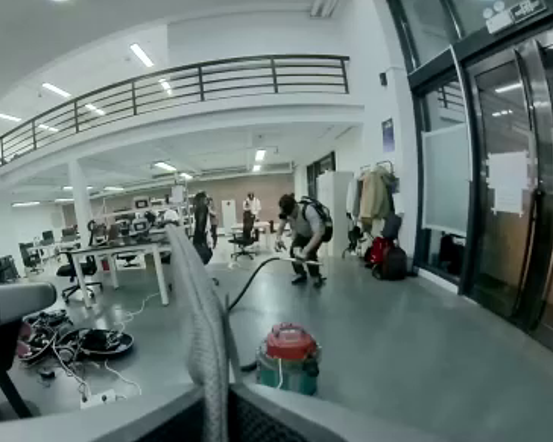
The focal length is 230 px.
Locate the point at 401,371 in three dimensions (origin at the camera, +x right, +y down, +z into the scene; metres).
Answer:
(0.873, 0.917, 1.255)

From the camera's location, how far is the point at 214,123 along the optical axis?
3.82 m

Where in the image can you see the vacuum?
(290, 357)

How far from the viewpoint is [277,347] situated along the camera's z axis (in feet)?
3.06

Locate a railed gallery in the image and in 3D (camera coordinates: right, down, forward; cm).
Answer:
(183, 82), at (-160.5, -269.1, 391.1)

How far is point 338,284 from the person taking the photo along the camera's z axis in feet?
9.44

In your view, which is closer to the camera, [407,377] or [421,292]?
[407,377]

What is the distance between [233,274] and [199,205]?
1.34 metres

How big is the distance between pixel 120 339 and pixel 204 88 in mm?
4303

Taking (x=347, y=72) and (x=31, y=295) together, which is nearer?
(x=31, y=295)

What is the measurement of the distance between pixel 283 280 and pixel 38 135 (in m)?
6.16

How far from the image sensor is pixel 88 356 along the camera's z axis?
47.57 inches

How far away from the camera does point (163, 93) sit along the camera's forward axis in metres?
3.87

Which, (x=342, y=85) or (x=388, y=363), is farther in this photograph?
(x=342, y=85)

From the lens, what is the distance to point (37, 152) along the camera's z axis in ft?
10.64

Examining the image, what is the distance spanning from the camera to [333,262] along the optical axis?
13.076ft

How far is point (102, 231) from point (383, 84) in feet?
15.13

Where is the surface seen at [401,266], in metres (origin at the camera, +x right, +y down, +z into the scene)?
(1.711, 0.549, 2.997)

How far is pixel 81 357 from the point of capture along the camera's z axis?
1158 mm
